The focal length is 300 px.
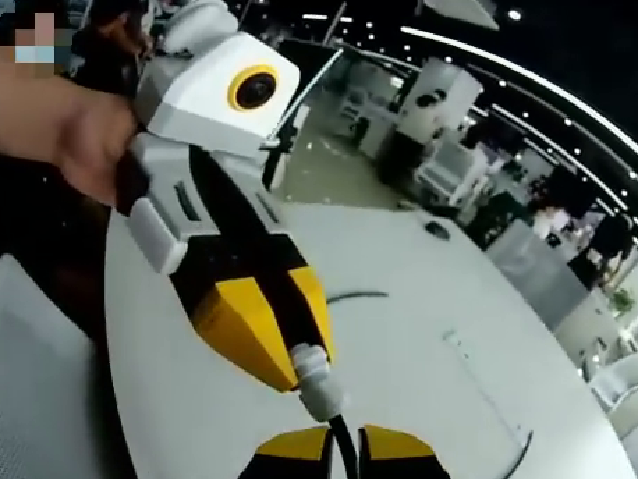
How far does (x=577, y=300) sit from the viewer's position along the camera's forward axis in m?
0.759

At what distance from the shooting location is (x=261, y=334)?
0.319 ft

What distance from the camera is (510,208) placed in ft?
7.008

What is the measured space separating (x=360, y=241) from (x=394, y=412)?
0.426 metres

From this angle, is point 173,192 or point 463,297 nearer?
point 173,192

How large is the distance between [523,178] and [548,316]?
4.231m

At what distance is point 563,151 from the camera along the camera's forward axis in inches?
154.04

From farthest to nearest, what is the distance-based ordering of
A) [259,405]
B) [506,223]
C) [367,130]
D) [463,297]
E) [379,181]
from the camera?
[367,130]
[379,181]
[506,223]
[463,297]
[259,405]

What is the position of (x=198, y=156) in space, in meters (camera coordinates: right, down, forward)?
(-0.064, -0.046, 0.145)

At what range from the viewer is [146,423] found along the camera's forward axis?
0.234 metres

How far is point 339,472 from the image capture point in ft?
0.870

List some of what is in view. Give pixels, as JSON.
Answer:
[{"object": "small white plastic cable gland", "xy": [314, 379]}]

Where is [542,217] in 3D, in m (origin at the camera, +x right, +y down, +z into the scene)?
(1.972, -0.277, 2.081)

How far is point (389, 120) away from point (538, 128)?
3.218m

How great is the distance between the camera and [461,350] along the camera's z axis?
1.743 feet

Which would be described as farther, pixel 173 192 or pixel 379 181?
pixel 379 181

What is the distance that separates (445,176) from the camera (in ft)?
8.407

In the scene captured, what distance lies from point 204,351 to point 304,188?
7.701ft
